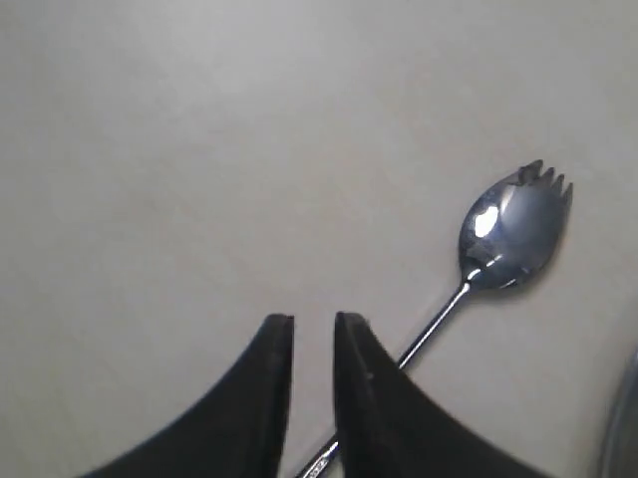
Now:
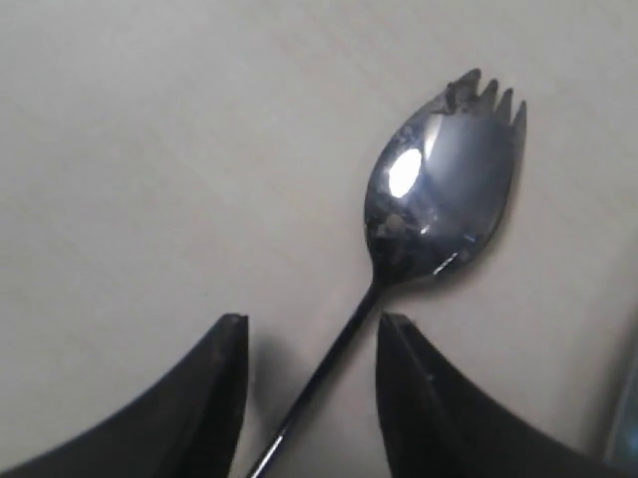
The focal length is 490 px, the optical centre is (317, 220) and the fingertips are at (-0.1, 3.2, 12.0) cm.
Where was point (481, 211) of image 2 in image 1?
[536, 251]
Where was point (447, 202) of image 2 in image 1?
[513, 242]
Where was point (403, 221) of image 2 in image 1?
[484, 248]
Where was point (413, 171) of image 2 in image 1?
[492, 220]
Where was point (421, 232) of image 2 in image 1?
[496, 258]
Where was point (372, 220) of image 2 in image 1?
[463, 245]
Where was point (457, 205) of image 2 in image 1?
[519, 245]
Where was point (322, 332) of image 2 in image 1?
[417, 321]
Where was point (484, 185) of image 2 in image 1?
[539, 234]
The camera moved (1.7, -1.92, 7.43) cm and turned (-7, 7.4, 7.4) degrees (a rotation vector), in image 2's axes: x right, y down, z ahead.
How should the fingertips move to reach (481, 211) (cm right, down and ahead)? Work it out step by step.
Match in image 1: (536, 251)
Lens distortion: small
With the camera's turn undone = (536, 251) rotated by (7, -7.4, -7.4) degrees = (463, 168)
Disparity in y = 168 − 211 = -43 px
Pixels from centre = 168 − 220 = -52 px
Depth = (focal length × move down − pixels from centre × move ahead) ÷ disparity = (490 × (-1.92) − (-52) × 7.43) ÷ (-43) = (-940.8 − (-386.36)) ÷ (-43) = -554.44 ÷ (-43) = 12.9 cm
Right of the camera = (x − centre x) × depth ÷ focal length = (481 − 317) × 12.9 ÷ 490 = 4.3 cm
Down from the camera = (y − centre y) × depth ÷ focal length = (211 − 220) × 12.9 ÷ 490 = -0.2 cm
From the fingertips = (right, down, depth) − fingertips = (4.3, -0.2, 12.9) − (-0.1, 3.2, 12.0) = (4.4, -3.4, 0.9) cm
Between the fingers? no
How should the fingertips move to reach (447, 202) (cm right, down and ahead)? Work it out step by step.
Match in image 1: (513, 242)
Lens distortion: small
With the camera's turn undone = (513, 242) rotated by (7, -7.4, -7.4) degrees = (441, 162)
Disparity in y = 162 − 202 = -40 px
Pixels from centre = 162 − 220 = -58 px
Depth = (focal length × move down − pixels from centre × move ahead) ÷ disparity = (490 × (-1.92) − (-58) × 7.43) ÷ (-40) = (-940.8 − (-430.94)) ÷ (-40) = -509.86 ÷ (-40) = 12.7 cm
Right of the camera = (x − centre x) × depth ÷ focal length = (447 − 317) × 12.7 ÷ 490 = 3.4 cm
Down from the camera = (y − centre y) × depth ÷ focal length = (202 − 220) × 12.7 ÷ 490 = -0.5 cm
From the fingertips = (right, down, depth) − fingertips = (3.4, -0.5, 12.7) − (-0.1, 3.2, 12.0) = (3.5, -3.7, 0.7) cm
Between the fingers? no
